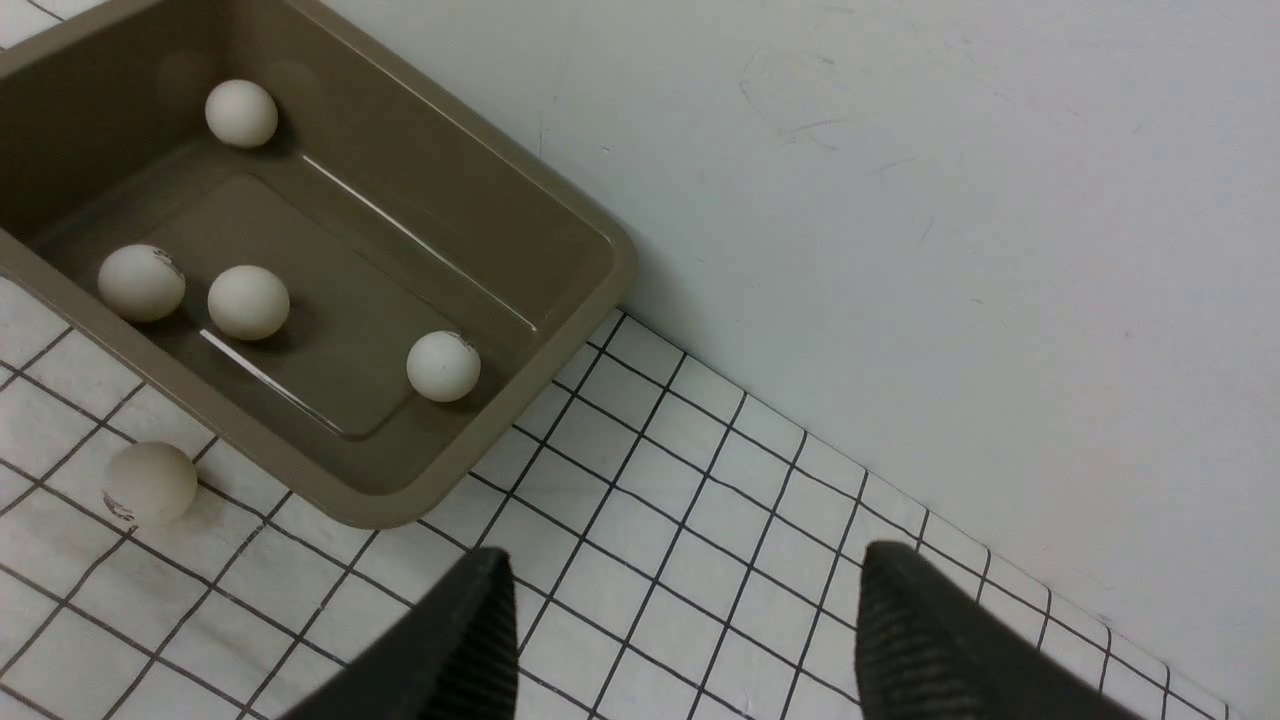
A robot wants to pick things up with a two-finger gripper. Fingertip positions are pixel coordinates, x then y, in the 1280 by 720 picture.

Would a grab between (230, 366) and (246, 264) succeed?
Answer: Yes

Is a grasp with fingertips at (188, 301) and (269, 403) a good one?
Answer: No

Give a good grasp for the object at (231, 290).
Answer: [[188, 317], [309, 312]]

